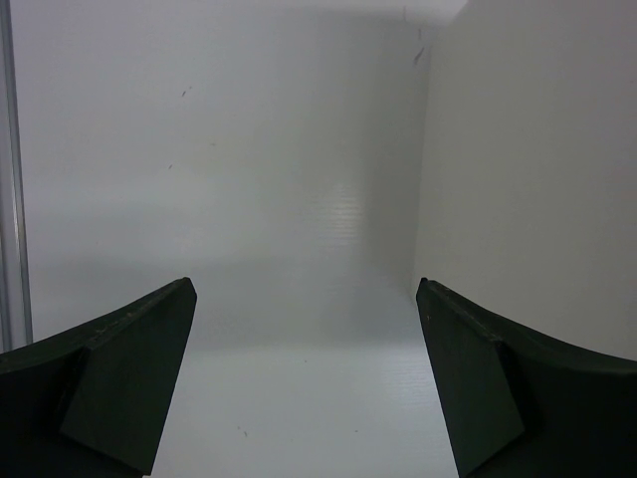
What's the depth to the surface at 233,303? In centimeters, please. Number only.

34.7

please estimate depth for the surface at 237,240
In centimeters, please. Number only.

34.5

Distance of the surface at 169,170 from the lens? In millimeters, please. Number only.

337

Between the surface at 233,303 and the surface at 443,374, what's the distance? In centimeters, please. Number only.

25.5

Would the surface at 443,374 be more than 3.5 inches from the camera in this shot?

Yes.

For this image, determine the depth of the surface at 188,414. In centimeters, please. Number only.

34.8

